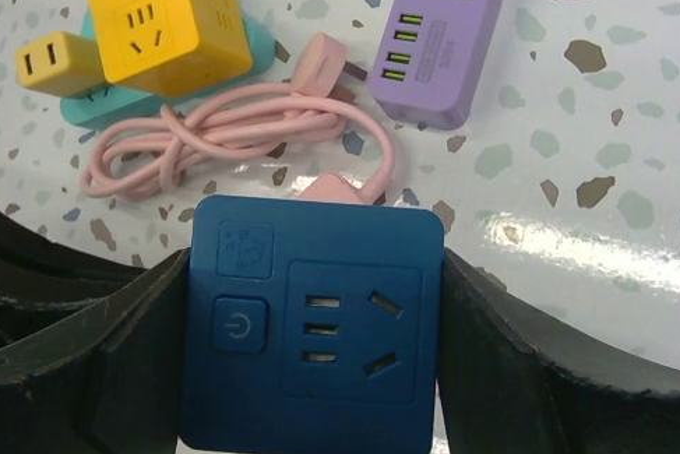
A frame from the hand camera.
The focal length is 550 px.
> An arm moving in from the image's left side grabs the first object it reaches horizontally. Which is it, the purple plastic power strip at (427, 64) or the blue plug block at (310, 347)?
the blue plug block
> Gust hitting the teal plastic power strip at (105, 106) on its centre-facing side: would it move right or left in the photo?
left
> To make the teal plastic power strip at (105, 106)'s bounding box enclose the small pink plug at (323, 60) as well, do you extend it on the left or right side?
right
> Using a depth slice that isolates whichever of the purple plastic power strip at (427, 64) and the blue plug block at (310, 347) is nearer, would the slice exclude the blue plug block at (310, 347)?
no
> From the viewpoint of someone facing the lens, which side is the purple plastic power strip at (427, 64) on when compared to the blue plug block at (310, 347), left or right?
left
